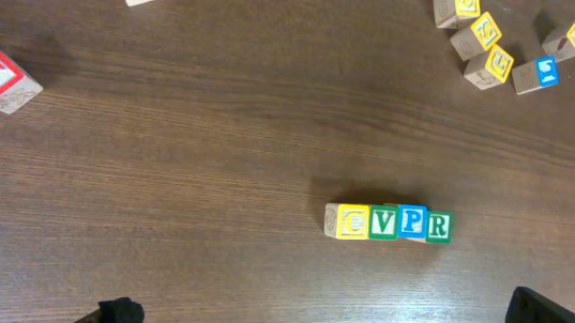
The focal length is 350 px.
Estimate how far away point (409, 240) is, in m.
0.357
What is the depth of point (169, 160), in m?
0.280
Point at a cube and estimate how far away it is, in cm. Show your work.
Position in the image: (535, 75)
Edge pixels: (531, 61), (539, 88)
Span in the image = √((539 - 531)² + (88 - 61)²) = 28 px
Actual span ≈ 3.2 cm
Distance from the camera = focal length × actual span / span in the image = 350 × 3.2 / 28 = 40.0 cm
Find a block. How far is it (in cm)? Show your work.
Position in the image: (477, 37)
Edge pixels: (469, 27), (486, 51)
Span in the image = √((486 - 469)² + (51 - 27)²) = 29 px
Actual span ≈ 2.9 cm
Distance from the camera = focal length × actual span / span in the image = 350 × 2.9 / 29 = 35.0 cm
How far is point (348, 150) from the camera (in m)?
0.333
